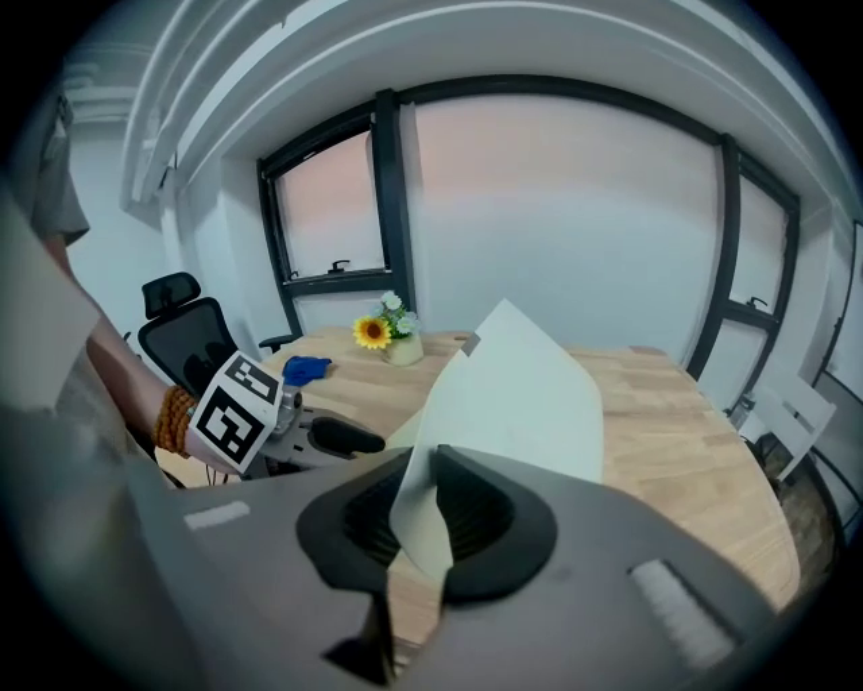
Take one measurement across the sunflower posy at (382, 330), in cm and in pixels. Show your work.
Physical size ≈ 13.3 cm
Opposite edges: (366, 346), (405, 309)
Size in pixels = √((405 − 366)² + (346 − 309)²) = 54 px
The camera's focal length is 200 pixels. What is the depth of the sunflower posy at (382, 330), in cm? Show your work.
Distance = focal length × physical size / size in pixels = 200 × 13.3 / 54 = 49.3 cm
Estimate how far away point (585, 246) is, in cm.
68.2
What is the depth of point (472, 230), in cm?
78.7
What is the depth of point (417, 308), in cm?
103.1
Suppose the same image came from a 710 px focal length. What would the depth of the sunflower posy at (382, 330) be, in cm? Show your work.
Distance = focal length × physical size / size in pixels = 710 × 13.3 / 54 = 174.9 cm
